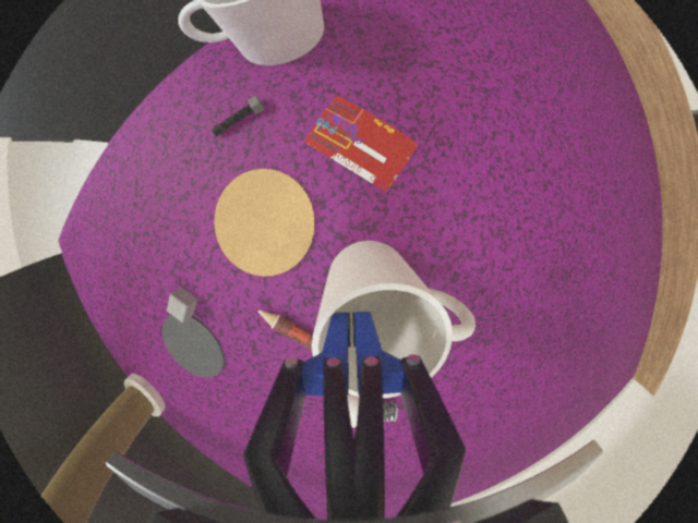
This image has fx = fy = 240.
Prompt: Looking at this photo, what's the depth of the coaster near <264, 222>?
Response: Maybe 20.5 centimetres.

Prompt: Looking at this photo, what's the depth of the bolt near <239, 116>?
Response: Maybe 17.2 centimetres.

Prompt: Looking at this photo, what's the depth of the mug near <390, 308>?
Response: Maybe 22.2 centimetres.

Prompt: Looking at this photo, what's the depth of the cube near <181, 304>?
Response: Maybe 20.5 centimetres.

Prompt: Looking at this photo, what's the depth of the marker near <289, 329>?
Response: Maybe 22.2 centimetres.

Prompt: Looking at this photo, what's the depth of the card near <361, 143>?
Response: Maybe 19.1 centimetres.

